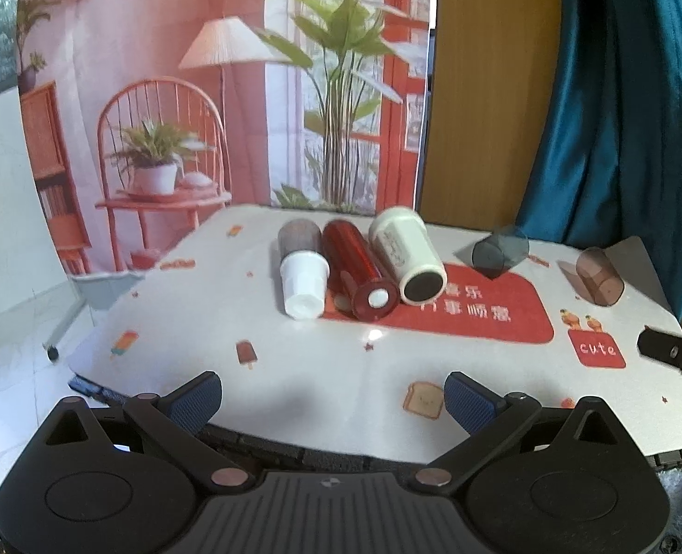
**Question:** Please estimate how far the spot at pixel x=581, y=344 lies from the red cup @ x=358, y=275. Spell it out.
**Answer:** three hundred thirty-seven millimetres

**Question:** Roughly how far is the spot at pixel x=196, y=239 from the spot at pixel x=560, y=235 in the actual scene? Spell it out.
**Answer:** seven hundred sixty-two millimetres

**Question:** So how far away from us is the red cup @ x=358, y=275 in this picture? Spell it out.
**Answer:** four hundred twenty-nine millimetres

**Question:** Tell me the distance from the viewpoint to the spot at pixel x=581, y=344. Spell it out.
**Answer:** four hundred one millimetres

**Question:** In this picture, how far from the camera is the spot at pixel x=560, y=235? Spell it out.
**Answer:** six hundred sixty millimetres

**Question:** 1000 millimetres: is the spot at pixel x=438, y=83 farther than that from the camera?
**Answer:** no

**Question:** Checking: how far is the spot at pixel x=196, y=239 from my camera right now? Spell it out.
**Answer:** six hundred eight millimetres

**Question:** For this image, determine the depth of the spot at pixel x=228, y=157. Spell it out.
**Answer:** eight hundred thirty-five millimetres

